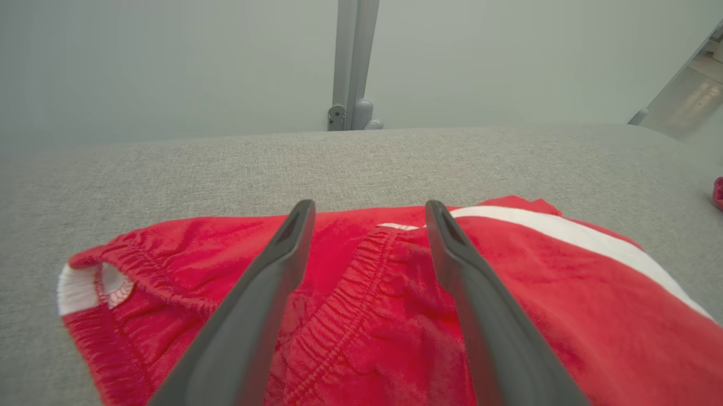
Input: Depth to point column 279, row 194, please. Measure in inches. Number only.
Output: 7.0
Input: What's the range from the camera to point column 643, row 192 (inches)? Number only.
Output: 10.2
Input: how far is it point column 279, row 194 to point column 379, row 168
Measure in inches. Number only.
Output: 3.0
Input: Which of point column 437, row 174 and point column 135, row 134 is at the front, depth-wise?
Output: point column 437, row 174
Input: Which is more close to camera, point column 57, row 251 or point column 379, row 168?
Output: point column 57, row 251
Input: Depth estimate for point column 92, row 132, please. Measure in inches. Number only.
Output: 15.9
